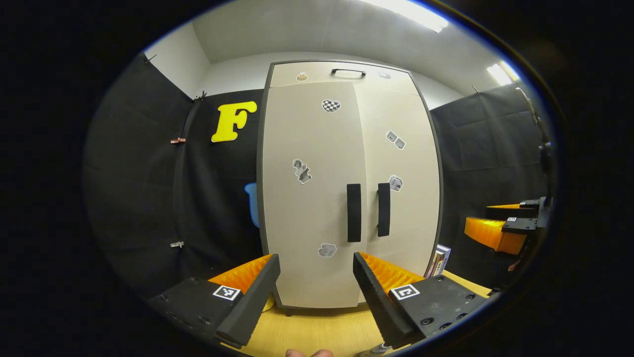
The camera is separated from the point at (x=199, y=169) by 77.2 cm.
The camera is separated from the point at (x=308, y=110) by 38.3 cm.
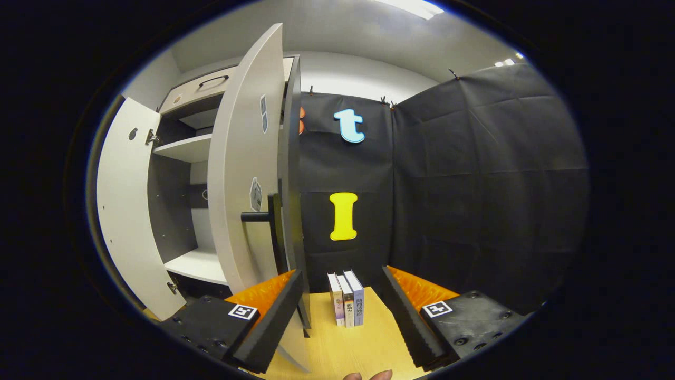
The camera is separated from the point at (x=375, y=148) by 107.8 cm.
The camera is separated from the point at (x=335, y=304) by 48.4 cm.
